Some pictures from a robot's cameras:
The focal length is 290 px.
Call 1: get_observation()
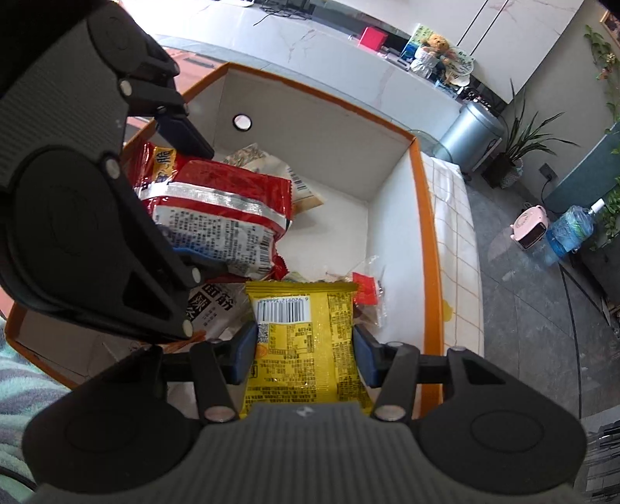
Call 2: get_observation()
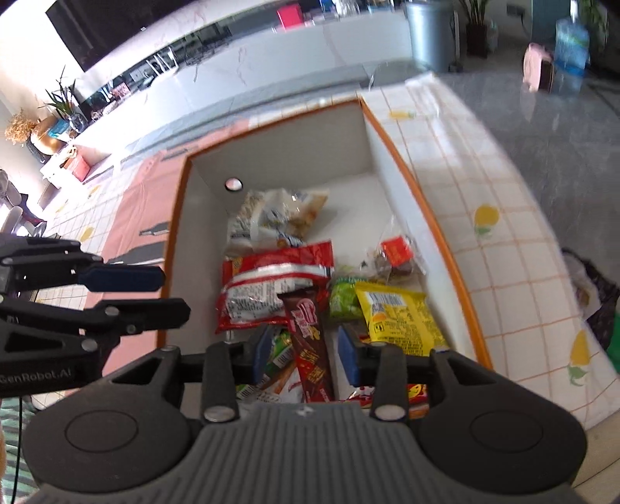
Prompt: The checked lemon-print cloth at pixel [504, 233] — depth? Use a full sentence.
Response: The estimated depth of the checked lemon-print cloth at pixel [504, 233] from the camera is 27.7 centimetres.

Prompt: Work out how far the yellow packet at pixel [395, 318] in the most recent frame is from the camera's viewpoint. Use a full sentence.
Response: The scene depth at the yellow packet at pixel [395, 318] in the most recent frame is 21.2 centimetres.

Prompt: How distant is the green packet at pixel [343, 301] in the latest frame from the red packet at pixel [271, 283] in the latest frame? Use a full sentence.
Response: As the crow flies, the red packet at pixel [271, 283] in the latest frame to the green packet at pixel [343, 301] in the latest frame is 6.7 centimetres.

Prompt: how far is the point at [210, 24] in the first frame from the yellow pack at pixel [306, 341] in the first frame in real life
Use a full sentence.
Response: A string stretched from the yellow pack at pixel [306, 341] in the first frame to the point at [210, 24] in the first frame would measure 195.9 centimetres.

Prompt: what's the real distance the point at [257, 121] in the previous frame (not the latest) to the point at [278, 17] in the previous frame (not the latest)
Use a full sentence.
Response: The distance separating the point at [257, 121] in the previous frame (not the latest) and the point at [278, 17] in the previous frame (not the latest) is roughly 150.7 centimetres.

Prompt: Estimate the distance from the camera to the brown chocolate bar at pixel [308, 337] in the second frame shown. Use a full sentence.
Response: The depth of the brown chocolate bar at pixel [308, 337] in the second frame shown is 23.4 centimetres.

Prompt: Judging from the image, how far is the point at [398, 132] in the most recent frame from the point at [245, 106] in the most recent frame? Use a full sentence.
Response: From the point at [398, 132] in the most recent frame to the point at [245, 106] in the most recent frame it is 132.3 centimetres.

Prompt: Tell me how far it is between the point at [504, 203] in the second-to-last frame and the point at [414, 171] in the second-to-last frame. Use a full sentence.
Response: The point at [504, 203] in the second-to-last frame and the point at [414, 171] in the second-to-last frame sit about 175.6 centimetres from each other.

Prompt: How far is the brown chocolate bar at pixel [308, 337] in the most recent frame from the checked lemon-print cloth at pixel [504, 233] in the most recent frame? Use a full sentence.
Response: Between the brown chocolate bar at pixel [308, 337] in the most recent frame and the checked lemon-print cloth at pixel [504, 233] in the most recent frame, the distance is 24.9 centimetres.

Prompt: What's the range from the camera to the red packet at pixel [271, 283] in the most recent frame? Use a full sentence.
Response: Along the camera's viewing axis, the red packet at pixel [271, 283] in the most recent frame is 26.5 centimetres out.

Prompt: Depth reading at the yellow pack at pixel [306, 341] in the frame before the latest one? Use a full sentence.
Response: The z-distance from the camera to the yellow pack at pixel [306, 341] in the frame before the latest one is 13.3 centimetres.

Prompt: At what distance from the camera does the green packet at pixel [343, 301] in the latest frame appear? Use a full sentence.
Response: The green packet at pixel [343, 301] in the latest frame appears at a camera distance of 24.7 centimetres.

